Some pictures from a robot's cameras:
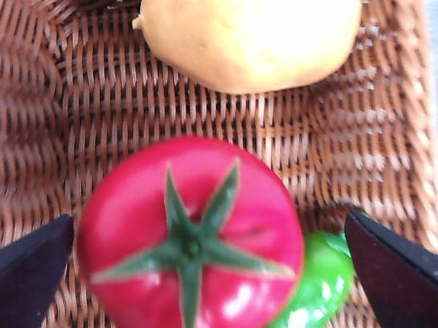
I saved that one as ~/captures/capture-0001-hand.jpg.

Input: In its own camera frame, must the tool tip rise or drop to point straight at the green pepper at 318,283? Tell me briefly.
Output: Down, in the image.
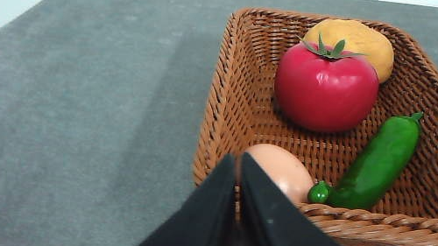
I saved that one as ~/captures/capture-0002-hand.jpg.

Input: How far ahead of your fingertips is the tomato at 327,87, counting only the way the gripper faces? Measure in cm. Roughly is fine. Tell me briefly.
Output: 18 cm or so.
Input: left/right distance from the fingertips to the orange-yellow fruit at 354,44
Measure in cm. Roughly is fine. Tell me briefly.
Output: 11 cm right, roughly.
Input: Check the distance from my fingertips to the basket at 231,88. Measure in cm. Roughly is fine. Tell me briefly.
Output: approx 19 cm
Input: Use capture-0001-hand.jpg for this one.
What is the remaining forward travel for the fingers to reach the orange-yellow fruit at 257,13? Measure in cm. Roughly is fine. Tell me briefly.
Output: About 4 cm along the axis.
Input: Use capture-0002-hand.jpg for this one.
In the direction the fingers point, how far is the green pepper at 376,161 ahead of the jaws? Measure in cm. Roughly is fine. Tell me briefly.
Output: 14 cm along the approach axis.
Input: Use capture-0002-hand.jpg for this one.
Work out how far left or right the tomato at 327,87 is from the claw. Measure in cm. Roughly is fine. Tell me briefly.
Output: About 7 cm right.
